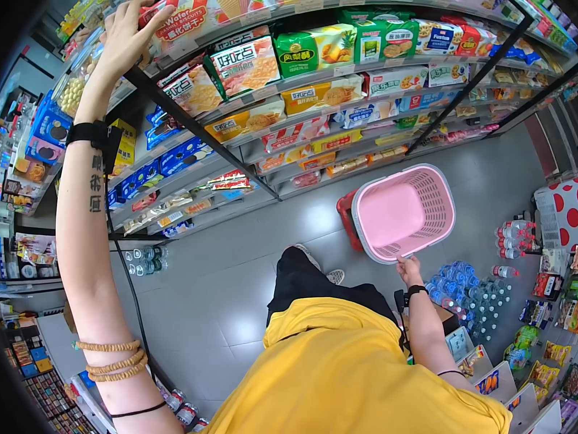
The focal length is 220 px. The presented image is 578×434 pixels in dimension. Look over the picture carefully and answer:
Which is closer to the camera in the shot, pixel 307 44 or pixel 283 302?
pixel 307 44

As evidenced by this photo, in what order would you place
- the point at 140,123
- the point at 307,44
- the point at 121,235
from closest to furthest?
the point at 307,44 → the point at 140,123 → the point at 121,235

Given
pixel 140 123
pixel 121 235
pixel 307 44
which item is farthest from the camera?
pixel 121 235

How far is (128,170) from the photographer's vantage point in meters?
0.514

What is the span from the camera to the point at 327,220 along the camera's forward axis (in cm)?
165.2

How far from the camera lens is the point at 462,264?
49.45 inches

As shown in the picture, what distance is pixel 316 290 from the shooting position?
603mm

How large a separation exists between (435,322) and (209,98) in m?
0.741

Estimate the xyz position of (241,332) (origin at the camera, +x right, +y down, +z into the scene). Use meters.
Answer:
(-0.383, 0.881, 1.516)

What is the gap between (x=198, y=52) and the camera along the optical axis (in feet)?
1.123

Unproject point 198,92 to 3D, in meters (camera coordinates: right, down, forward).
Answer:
(-0.199, -0.259, 0.391)

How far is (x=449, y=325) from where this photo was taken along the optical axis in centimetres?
96.8

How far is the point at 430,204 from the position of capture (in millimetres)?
866

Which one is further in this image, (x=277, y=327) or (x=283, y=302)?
(x=283, y=302)

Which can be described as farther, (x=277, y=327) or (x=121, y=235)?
(x=121, y=235)

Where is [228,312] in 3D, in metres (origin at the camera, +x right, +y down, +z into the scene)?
(-0.463, 0.708, 1.509)

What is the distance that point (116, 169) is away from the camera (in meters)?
0.476

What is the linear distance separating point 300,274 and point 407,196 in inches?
26.55

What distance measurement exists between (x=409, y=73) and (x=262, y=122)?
45.8cm

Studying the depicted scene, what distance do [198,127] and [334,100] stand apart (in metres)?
0.375

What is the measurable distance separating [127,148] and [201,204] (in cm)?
70.9

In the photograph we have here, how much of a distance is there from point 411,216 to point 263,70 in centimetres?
93.2

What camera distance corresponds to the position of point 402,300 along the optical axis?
574 millimetres
